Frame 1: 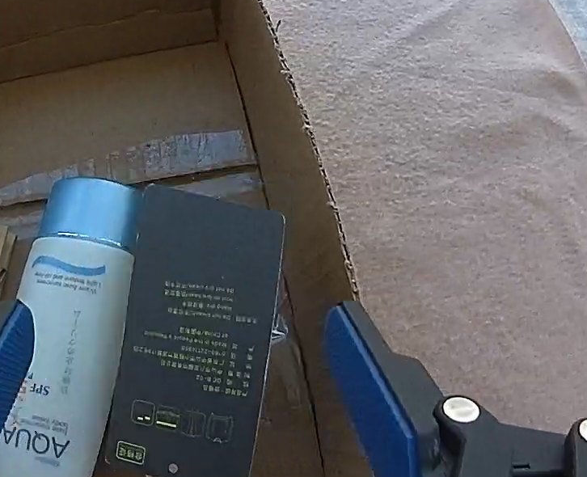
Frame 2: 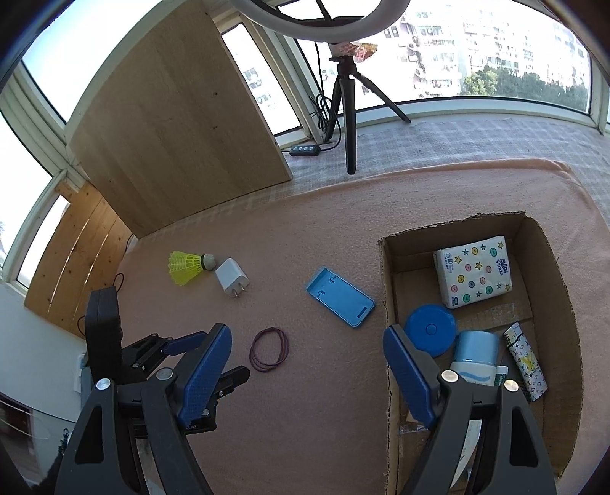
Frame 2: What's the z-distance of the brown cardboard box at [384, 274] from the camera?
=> About 189 millimetres
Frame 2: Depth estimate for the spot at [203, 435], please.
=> About 230 millimetres
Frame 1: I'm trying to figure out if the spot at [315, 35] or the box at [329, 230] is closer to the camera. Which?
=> The box at [329, 230]
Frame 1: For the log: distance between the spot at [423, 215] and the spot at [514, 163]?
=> About 69 millimetres
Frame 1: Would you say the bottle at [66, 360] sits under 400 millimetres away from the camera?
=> Yep
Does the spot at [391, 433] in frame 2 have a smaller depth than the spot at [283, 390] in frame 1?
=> Yep
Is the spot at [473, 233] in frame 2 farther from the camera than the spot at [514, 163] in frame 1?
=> Nope
